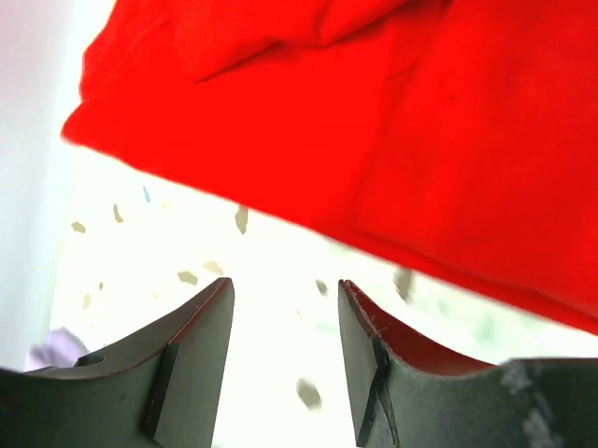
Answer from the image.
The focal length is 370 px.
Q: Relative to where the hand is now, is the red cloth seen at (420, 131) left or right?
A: Right.
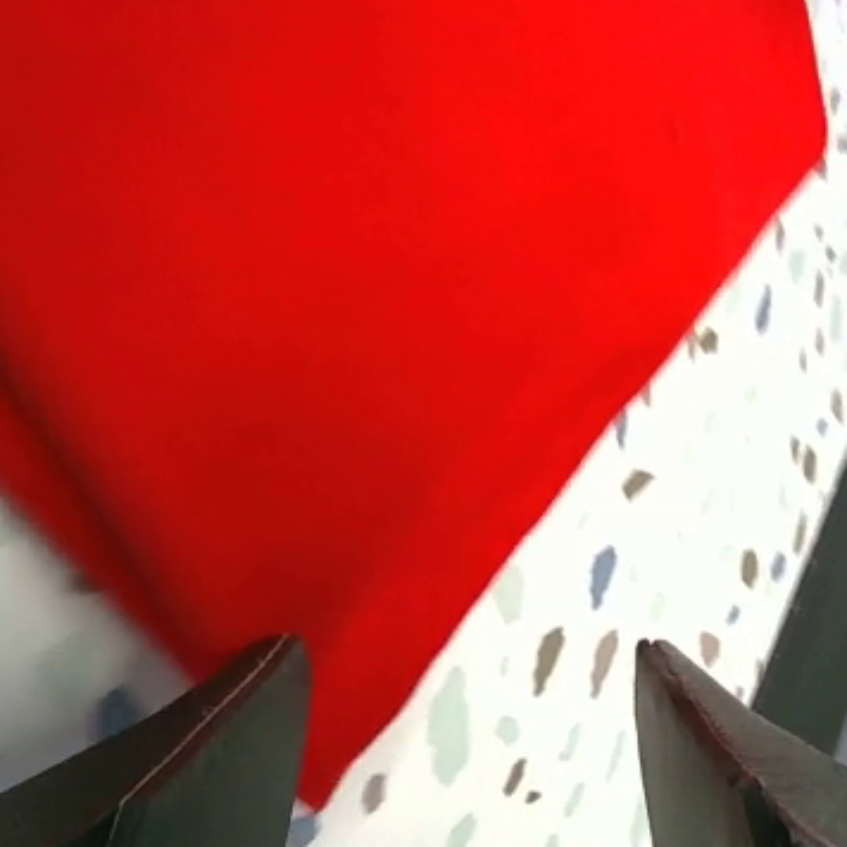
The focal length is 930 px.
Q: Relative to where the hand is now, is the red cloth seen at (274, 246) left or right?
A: Left.
